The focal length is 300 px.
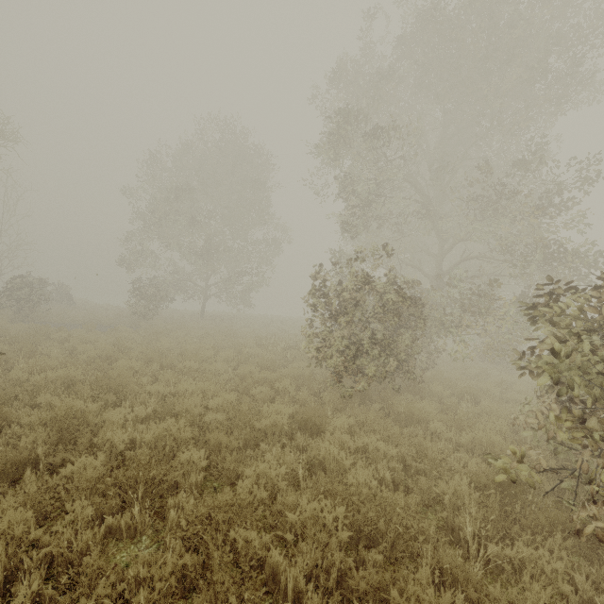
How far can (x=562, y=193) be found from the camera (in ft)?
32.9

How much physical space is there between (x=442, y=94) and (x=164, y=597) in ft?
55.7

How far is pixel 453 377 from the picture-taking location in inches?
457

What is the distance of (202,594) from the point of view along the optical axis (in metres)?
2.34

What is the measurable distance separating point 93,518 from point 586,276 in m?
14.8

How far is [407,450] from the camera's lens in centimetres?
521

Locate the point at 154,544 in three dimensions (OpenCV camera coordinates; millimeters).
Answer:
(-1622, 2658, 3316)

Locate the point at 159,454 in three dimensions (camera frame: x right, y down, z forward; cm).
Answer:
(-241, 257, 509)

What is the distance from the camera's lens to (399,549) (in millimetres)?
3365

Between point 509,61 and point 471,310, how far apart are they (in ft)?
31.1

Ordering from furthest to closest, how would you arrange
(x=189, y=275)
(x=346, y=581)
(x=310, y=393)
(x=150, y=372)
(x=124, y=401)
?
(x=189, y=275)
(x=150, y=372)
(x=310, y=393)
(x=124, y=401)
(x=346, y=581)

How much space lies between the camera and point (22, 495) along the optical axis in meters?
3.46

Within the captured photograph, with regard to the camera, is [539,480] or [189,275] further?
[189,275]

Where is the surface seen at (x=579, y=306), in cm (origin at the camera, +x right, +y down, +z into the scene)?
(399, 6, 434)

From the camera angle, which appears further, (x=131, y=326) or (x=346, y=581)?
(x=131, y=326)

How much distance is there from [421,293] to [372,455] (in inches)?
336

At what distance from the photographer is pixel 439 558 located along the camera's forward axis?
3172 mm

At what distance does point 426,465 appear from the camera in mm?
4699

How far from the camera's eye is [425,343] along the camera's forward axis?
40.7 feet

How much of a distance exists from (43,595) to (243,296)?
24741 mm

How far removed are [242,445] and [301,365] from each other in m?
5.24

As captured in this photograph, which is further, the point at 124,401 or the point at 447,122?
the point at 447,122

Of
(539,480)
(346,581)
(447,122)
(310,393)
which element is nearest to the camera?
(346,581)
